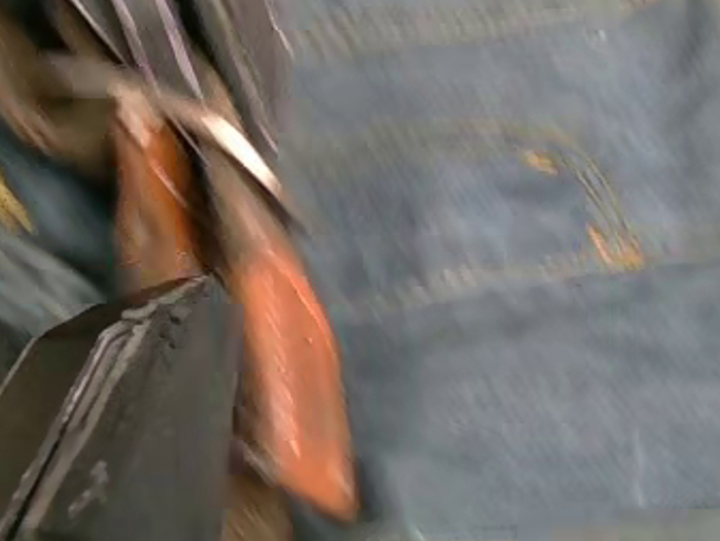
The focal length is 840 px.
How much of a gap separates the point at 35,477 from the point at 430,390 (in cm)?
13.5

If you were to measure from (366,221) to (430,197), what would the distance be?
2.2 centimetres

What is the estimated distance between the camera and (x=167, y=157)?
0.140 meters

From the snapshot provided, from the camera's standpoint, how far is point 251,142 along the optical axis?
0.473ft

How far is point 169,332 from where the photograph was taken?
0.271 ft

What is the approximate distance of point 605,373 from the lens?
0.218 metres

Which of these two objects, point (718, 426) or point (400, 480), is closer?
point (400, 480)

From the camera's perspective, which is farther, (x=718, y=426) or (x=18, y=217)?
(x=718, y=426)

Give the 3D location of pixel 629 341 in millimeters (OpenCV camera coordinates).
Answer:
(74, 19, 226)

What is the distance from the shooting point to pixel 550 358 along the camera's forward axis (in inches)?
8.33

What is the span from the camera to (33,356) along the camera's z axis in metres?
0.077

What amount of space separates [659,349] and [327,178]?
0.342 ft

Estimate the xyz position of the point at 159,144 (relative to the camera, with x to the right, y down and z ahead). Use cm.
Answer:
(-3.2, -2.0, 13.9)

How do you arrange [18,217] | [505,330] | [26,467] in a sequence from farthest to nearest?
[505,330] > [18,217] > [26,467]

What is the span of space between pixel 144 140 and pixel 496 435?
106mm

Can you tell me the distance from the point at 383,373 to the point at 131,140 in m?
0.079

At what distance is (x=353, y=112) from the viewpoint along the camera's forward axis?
0.723ft

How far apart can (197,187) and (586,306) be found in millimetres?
123

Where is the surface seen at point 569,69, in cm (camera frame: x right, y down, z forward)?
(6.7, -6.4, 26.1)

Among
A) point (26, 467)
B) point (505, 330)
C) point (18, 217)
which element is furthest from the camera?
point (505, 330)

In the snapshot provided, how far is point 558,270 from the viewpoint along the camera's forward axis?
226 millimetres

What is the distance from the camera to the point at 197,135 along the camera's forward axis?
0.141 metres

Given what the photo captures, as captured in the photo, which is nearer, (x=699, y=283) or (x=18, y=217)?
(x=18, y=217)
